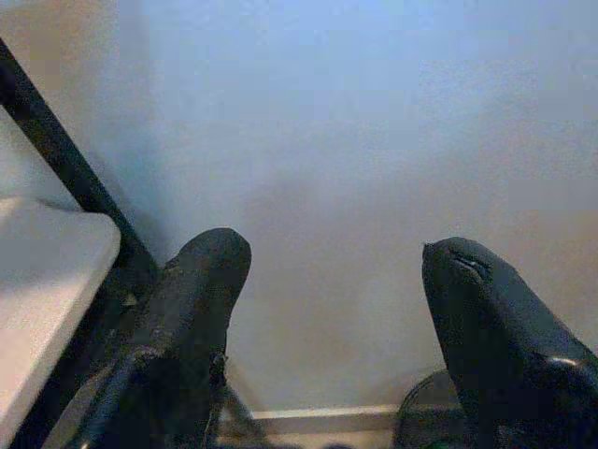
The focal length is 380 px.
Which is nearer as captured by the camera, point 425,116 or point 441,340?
point 441,340

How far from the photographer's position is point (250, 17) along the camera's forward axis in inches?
10.92

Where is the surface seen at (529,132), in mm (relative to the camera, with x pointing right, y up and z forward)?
(204, 81, 335)

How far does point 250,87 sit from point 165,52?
70 mm

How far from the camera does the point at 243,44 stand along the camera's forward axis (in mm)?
290

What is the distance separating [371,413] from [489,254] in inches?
31.78

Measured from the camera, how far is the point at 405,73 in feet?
0.994

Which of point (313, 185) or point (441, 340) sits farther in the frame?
point (313, 185)

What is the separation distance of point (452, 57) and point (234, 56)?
0.170 metres

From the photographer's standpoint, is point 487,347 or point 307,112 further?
point 307,112

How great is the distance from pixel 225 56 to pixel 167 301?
0.273 meters

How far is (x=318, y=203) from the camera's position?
39.9 centimetres

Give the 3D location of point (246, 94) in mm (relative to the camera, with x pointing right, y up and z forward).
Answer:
(-45, 108, 315)

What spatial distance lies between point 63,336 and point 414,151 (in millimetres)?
319

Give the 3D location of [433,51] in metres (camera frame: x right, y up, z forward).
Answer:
(0.102, 0.133, 0.291)

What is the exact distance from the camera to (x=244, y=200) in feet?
1.297

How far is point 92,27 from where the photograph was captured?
282 millimetres

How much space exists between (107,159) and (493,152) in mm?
364

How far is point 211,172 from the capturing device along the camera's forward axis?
14.61 inches

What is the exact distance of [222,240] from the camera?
0.304 ft

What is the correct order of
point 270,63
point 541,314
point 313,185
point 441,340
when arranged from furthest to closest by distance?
point 313,185, point 270,63, point 441,340, point 541,314

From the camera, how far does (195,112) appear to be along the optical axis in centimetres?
32.8

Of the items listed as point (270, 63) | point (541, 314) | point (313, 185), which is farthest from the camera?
point (313, 185)
